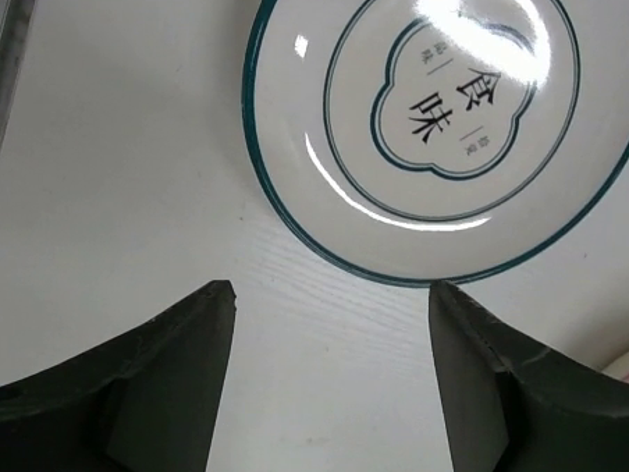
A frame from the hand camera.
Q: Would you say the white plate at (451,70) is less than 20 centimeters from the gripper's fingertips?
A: yes
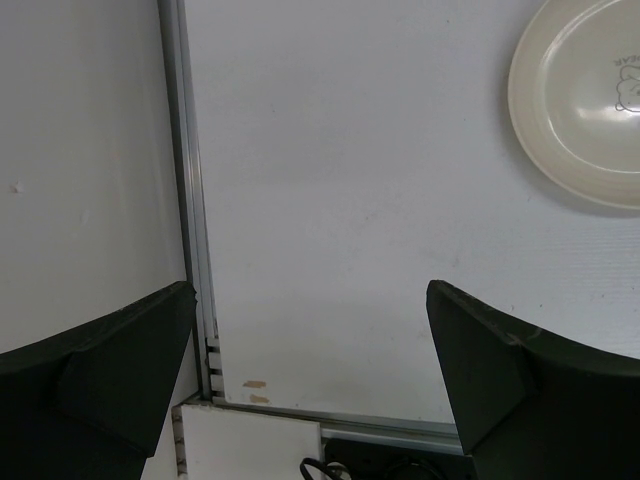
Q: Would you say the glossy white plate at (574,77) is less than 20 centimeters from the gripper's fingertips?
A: no
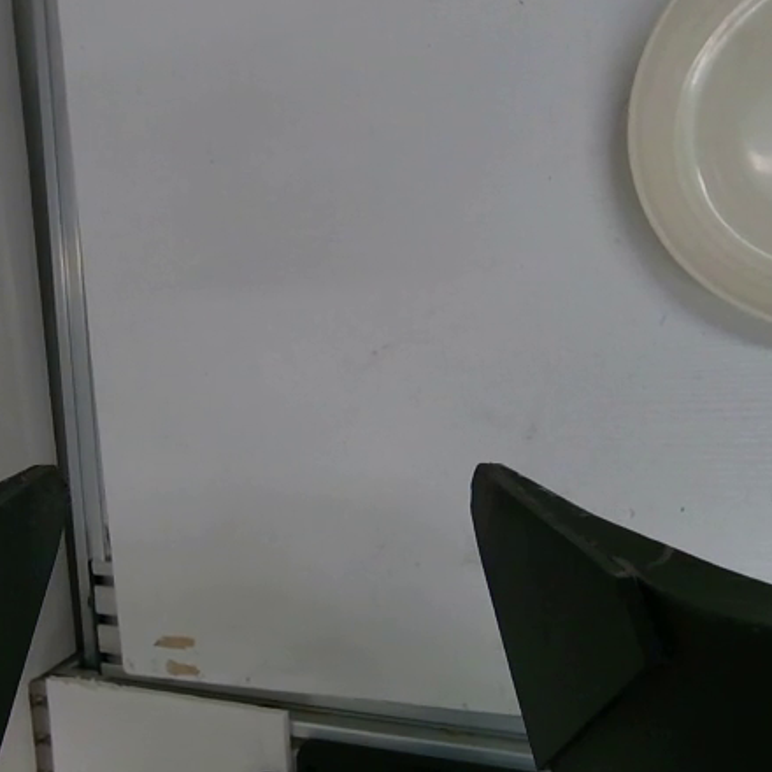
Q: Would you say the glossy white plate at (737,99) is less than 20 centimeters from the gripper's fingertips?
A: no
